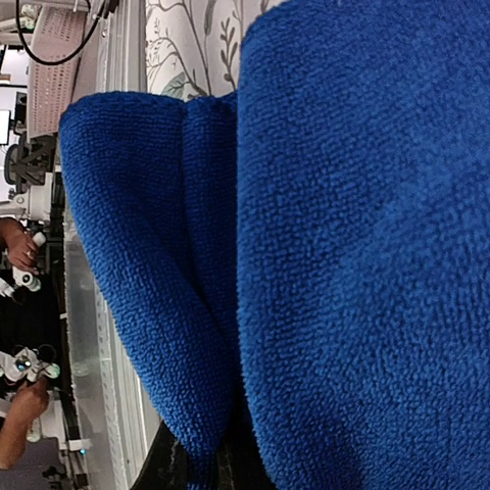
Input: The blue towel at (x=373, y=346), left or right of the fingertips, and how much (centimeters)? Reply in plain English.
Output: The lateral move that lines the hand up with the blue towel at (x=373, y=346) is 2.8 centimeters right.
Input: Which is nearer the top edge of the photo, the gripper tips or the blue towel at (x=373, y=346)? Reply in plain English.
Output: The blue towel at (x=373, y=346) is nearer the top of the photo than the gripper tips.
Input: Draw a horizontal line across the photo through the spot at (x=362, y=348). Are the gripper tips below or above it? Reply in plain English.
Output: The gripper tips appear below the spot at (x=362, y=348) in the photo.
